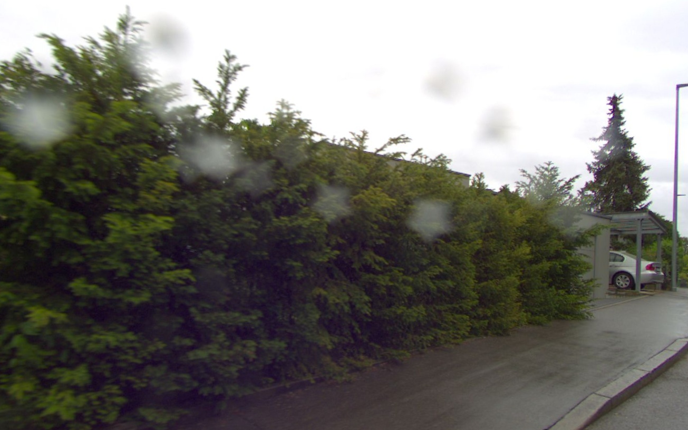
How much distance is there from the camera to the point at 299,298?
15.5 feet

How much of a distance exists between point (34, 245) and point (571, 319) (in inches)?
371

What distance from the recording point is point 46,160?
3.19m

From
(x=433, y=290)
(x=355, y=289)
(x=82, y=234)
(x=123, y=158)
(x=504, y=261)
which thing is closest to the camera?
(x=82, y=234)

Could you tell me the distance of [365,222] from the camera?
5167mm

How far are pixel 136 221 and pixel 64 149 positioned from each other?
0.73 meters

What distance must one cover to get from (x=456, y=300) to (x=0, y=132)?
5914 millimetres

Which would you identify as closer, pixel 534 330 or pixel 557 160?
pixel 534 330

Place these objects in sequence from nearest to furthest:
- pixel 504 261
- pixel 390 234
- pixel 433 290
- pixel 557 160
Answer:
pixel 390 234, pixel 433 290, pixel 504 261, pixel 557 160

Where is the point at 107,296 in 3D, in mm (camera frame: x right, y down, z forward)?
(-1519, 508, 3199)

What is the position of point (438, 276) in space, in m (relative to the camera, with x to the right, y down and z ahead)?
(1.27, 0.82, 7.35)

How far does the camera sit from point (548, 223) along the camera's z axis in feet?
35.1

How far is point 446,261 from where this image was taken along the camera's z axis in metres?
6.47

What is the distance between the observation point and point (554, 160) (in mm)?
11855

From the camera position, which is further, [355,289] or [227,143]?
[355,289]

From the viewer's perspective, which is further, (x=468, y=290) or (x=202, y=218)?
(x=468, y=290)

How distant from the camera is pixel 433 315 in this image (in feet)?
24.8

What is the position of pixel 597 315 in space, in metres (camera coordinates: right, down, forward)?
(4.88, 1.91, 10.81)

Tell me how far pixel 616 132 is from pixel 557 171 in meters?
16.9

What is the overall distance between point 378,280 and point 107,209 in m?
2.83

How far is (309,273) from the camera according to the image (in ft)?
16.4

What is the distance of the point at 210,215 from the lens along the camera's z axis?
4.24 meters

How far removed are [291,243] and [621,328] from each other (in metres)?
7.23
